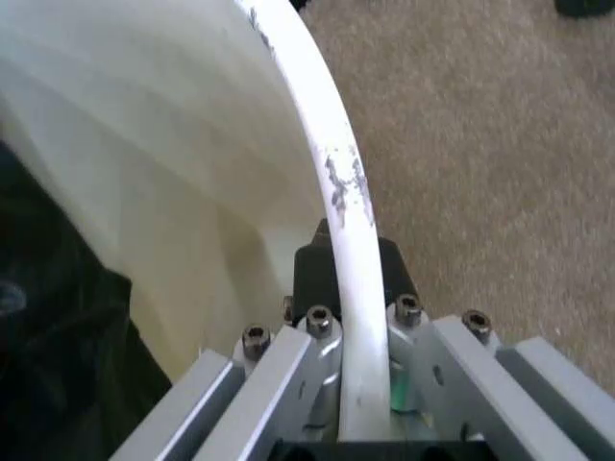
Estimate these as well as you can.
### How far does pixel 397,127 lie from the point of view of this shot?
Around 37.0 cm.

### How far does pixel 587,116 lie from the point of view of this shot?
Around 32.4 cm.

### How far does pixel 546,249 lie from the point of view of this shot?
Around 31.3 cm.

